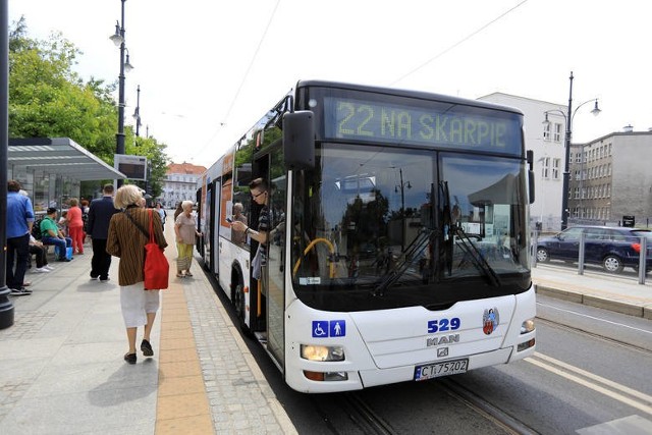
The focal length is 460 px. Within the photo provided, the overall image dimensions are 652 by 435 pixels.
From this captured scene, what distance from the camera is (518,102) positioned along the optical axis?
51281 mm

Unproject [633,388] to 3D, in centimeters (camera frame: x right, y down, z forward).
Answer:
(307, 171, 457)

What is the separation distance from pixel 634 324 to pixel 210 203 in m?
8.59

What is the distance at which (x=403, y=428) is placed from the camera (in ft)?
11.9

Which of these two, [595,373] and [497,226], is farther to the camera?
[595,373]

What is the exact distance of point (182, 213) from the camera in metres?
10.5

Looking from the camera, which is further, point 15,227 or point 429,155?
point 15,227

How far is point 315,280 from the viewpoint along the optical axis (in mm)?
3479

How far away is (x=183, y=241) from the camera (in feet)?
33.5

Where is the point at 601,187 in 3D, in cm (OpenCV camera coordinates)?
(4287, -460, 7112)

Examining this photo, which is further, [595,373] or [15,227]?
[15,227]

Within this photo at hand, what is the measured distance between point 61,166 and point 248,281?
986 cm

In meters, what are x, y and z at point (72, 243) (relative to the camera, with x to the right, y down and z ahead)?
(-7.07, 0.74, 12.77)

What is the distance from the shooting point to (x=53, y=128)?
17984 millimetres

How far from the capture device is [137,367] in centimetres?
449

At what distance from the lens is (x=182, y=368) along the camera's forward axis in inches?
176

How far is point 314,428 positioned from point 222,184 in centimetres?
555

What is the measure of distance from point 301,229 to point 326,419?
5.36 ft

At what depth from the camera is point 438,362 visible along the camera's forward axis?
12.2 feet

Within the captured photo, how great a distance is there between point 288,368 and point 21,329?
3981mm

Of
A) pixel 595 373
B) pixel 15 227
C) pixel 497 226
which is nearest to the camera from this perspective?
pixel 497 226

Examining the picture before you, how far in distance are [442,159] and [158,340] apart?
12.6 feet

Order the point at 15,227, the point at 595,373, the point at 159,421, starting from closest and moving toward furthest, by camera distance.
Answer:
1. the point at 159,421
2. the point at 595,373
3. the point at 15,227
